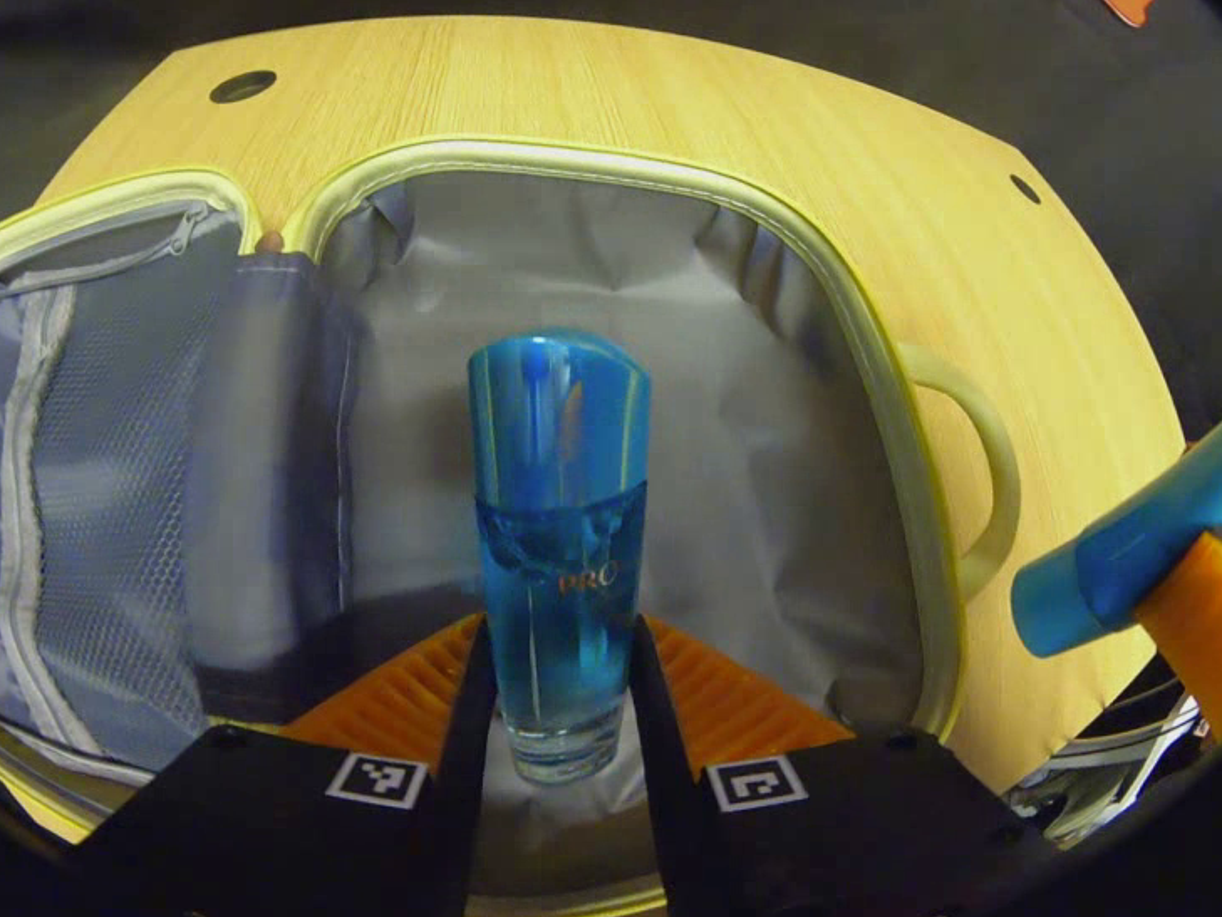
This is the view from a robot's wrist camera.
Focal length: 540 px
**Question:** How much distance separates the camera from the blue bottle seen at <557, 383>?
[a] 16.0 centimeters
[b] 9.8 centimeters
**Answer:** b

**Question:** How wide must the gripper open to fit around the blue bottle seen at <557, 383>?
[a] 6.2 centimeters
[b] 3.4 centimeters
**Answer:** b

